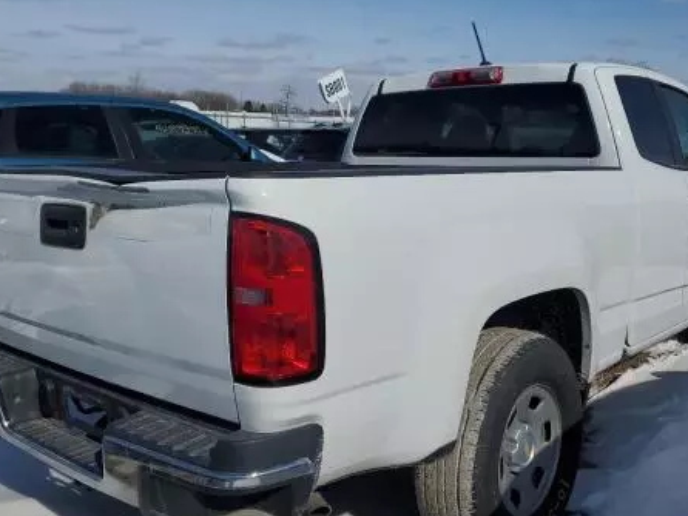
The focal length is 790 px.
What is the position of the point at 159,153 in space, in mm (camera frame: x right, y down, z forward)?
(-1494, -852, 6526)

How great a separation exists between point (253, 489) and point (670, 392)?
11.5 feet

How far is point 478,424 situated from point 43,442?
145 centimetres

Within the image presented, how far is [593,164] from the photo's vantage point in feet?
12.3

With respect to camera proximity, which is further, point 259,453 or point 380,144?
point 380,144

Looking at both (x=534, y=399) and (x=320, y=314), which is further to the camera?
(x=534, y=399)

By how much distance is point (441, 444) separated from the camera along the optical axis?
8.31ft

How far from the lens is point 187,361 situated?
2279 mm

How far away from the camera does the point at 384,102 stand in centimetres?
473

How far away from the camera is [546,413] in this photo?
10.2ft

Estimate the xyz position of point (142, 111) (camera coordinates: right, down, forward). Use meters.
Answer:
(-1.63, -1.19, 6.52)

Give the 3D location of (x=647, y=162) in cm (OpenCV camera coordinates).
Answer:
(148, -47, 382)

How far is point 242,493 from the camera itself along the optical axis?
6.73 ft

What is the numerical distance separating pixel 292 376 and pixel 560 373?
1.36 metres

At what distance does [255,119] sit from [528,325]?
30.6 m

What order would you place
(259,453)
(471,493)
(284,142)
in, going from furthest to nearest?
(284,142), (471,493), (259,453)

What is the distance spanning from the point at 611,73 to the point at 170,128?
12.6 ft

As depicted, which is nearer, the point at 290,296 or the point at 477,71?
the point at 290,296

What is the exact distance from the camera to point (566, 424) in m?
3.16

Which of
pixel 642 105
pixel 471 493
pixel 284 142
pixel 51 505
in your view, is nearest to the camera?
pixel 471 493

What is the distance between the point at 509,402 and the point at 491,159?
168 cm

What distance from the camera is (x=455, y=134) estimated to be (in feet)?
14.2

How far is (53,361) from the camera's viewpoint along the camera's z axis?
2850mm
